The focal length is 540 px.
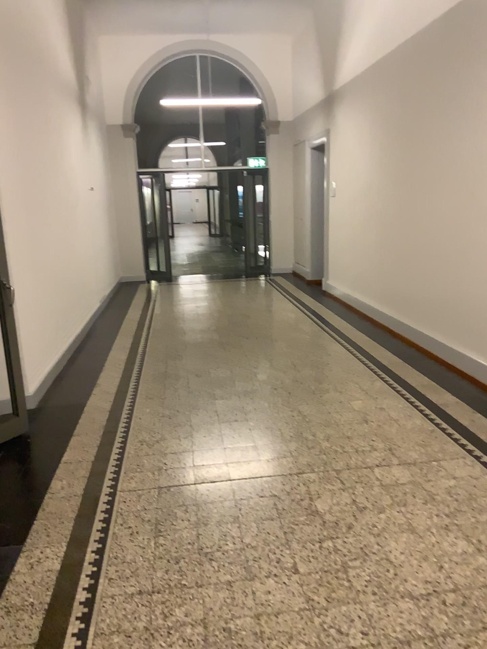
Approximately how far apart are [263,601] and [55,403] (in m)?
2.66

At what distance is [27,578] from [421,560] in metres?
1.65

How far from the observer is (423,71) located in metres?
4.91

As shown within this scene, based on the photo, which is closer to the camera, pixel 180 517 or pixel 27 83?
pixel 180 517

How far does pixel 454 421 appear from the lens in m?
3.62

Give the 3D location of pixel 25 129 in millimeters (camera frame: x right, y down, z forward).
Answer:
(-1741, -1509, 4309)

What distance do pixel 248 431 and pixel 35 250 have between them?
2.34 meters

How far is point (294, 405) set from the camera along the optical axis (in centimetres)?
400

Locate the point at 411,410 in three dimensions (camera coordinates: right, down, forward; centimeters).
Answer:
(120, 66, 382)

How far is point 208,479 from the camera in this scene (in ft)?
9.84

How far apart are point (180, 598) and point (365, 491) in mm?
1148

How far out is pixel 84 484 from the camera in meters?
2.98

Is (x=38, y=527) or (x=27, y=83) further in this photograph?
(x=27, y=83)

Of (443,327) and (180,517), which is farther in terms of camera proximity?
(443,327)

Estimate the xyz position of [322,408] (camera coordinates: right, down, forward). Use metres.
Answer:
(0.58, 0.67, 3.94)

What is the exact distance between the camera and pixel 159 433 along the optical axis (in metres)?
3.61

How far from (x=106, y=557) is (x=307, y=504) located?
3.27 ft

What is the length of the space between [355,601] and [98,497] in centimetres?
143

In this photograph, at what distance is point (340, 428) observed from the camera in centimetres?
359

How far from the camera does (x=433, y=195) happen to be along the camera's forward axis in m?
4.80

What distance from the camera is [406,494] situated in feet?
9.11
